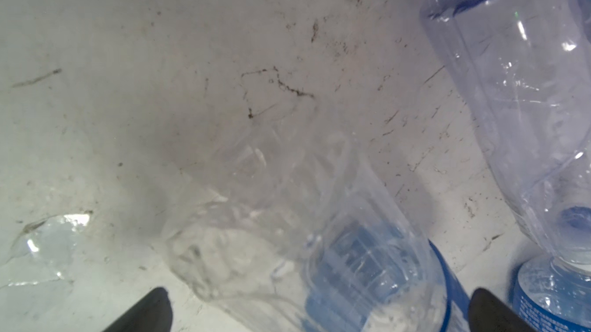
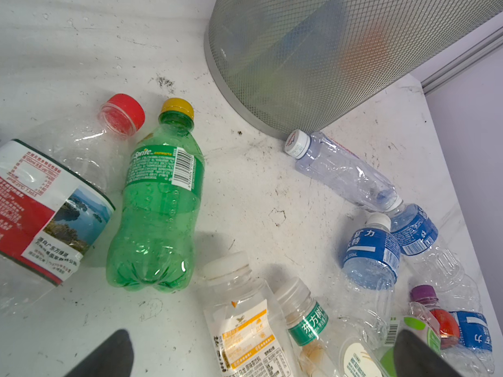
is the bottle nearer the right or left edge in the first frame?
right
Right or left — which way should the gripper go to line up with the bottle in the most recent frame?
left
